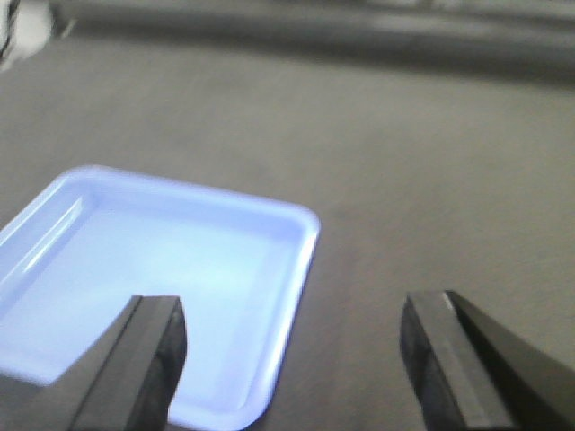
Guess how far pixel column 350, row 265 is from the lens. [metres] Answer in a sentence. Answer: From the viewpoint of this photo, pixel column 350, row 265 is 0.508 metres away.
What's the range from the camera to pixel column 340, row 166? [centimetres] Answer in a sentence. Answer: The camera sees pixel column 340, row 166 at a depth of 66.0 centimetres.
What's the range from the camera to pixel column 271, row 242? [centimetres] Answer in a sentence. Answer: From the lens, pixel column 271, row 242 is about 52.9 centimetres away.
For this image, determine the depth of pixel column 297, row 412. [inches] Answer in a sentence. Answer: Pixel column 297, row 412 appears at a camera distance of 15.2 inches.
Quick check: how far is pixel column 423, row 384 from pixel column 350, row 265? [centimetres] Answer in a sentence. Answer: The estimated distance from pixel column 350, row 265 to pixel column 423, row 384 is 41.4 centimetres.
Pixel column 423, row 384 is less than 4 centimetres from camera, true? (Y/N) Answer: N
